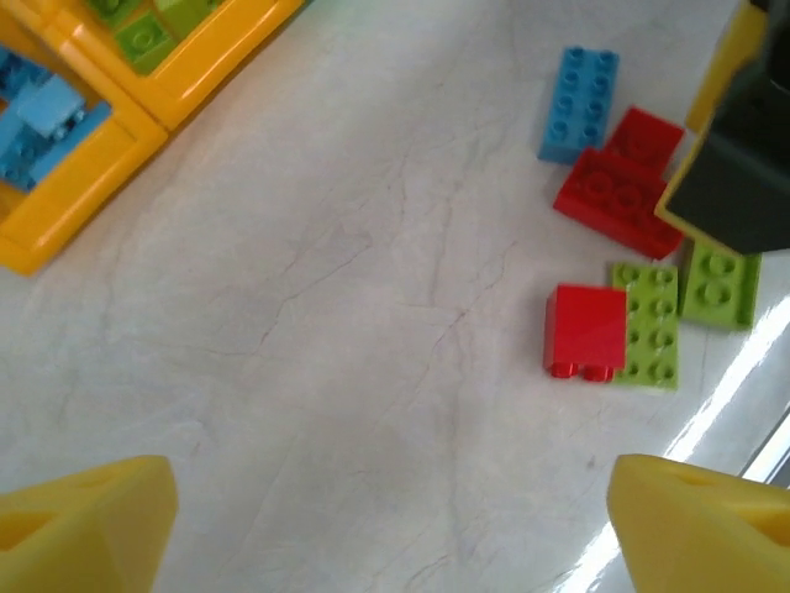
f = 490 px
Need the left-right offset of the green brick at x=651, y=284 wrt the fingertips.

Roughly 5.3 inches right for the green brick at x=651, y=284.

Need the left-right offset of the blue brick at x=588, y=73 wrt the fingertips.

Roughly 4.4 inches right for the blue brick at x=588, y=73.

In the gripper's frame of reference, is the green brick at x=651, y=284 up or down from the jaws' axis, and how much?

The up/down move of the end effector in its own frame that lines it up with the green brick at x=651, y=284 is 1.2 inches down.

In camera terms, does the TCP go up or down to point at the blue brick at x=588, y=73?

Up, toward the blue brick at x=588, y=73.

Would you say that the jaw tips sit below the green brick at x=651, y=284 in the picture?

Yes.

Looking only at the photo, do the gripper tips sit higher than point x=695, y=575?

Yes.

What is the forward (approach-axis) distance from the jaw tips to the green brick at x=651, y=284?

Around 6.2 inches to go.

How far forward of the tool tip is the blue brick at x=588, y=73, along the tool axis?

Something like 9.1 inches.

